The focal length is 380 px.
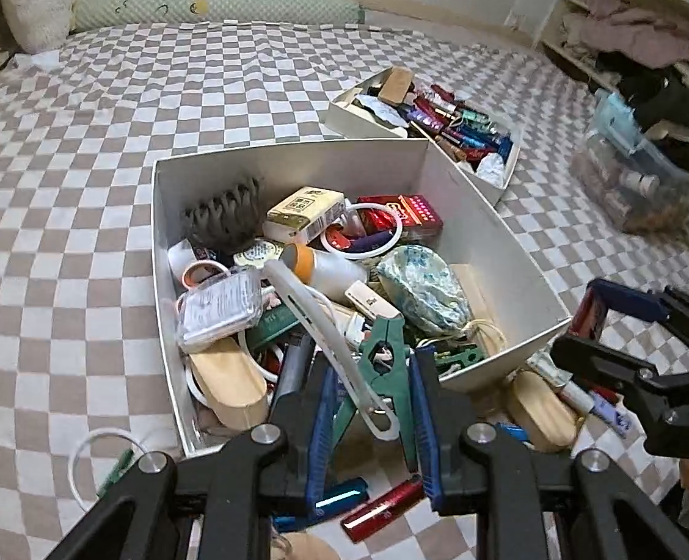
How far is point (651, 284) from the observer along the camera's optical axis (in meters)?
0.52

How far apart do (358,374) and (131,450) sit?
241mm

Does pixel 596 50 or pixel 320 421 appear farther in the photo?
pixel 596 50

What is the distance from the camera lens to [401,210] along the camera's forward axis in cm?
41.3

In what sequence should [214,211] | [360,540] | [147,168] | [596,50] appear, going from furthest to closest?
[596,50], [147,168], [214,211], [360,540]

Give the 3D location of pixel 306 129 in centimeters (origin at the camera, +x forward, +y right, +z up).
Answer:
(56.0, -6.3, 23.7)

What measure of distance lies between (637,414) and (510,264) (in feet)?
0.78

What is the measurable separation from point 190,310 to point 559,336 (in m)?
0.26

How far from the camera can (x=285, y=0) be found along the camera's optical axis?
856 mm

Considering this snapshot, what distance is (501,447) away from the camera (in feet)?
0.23

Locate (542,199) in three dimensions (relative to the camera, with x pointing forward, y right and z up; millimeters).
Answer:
(593, 352, 143)

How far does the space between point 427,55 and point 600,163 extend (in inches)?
22.79

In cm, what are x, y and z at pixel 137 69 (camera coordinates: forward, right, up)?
(59.7, -43.6, 42.5)

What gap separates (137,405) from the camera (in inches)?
10.62

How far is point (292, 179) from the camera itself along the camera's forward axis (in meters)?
0.38

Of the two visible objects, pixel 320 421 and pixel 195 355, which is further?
pixel 195 355

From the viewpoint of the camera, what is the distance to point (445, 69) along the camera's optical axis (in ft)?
2.87

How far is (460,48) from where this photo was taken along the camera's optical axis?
1.02m

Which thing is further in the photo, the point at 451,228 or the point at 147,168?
the point at 147,168

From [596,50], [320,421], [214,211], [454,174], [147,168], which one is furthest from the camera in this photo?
[596,50]

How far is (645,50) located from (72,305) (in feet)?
5.49

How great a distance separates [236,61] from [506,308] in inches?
27.72

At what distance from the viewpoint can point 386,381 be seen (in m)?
0.12
